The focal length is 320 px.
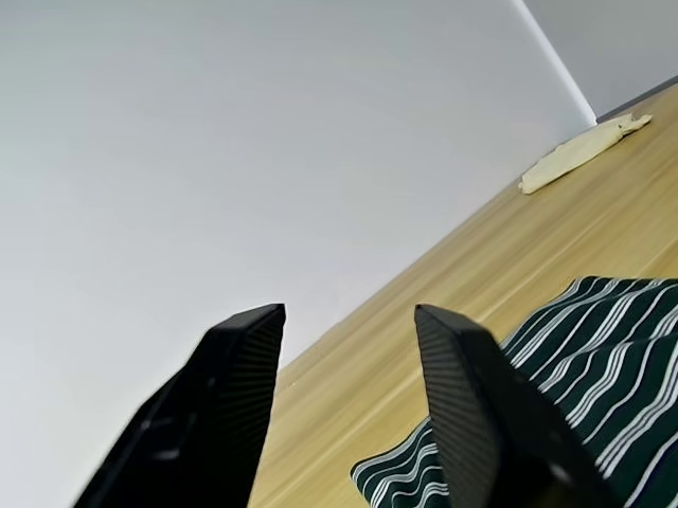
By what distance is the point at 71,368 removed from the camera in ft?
1.86

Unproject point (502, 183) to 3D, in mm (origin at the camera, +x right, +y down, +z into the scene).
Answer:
(367, -212, 744)

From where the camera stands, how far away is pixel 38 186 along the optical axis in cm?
55.1

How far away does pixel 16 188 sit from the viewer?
542 mm

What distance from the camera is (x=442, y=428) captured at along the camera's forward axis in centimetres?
7.8

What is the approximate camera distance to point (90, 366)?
577 mm

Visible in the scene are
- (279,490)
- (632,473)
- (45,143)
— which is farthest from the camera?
(45,143)

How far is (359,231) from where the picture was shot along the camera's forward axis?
0.69 metres

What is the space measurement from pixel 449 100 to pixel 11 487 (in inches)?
44.70

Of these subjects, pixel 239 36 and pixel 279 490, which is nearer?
pixel 279 490

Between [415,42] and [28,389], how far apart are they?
3.288 ft

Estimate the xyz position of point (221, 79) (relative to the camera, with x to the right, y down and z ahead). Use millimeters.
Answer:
(-234, -374, 616)

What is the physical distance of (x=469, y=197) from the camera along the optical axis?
0.73 meters

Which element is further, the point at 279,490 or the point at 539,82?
the point at 539,82

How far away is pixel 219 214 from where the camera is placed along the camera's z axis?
62.2 cm

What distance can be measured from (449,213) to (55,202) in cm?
76.0

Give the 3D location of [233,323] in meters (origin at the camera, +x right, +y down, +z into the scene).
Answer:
(-0.027, 0.012, 0.078)

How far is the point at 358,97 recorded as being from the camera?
26.44 inches

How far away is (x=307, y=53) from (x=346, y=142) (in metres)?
0.19

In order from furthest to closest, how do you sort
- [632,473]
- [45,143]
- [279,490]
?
[45,143] > [279,490] > [632,473]

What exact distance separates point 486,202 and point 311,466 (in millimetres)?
653

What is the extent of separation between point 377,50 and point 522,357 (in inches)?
26.70
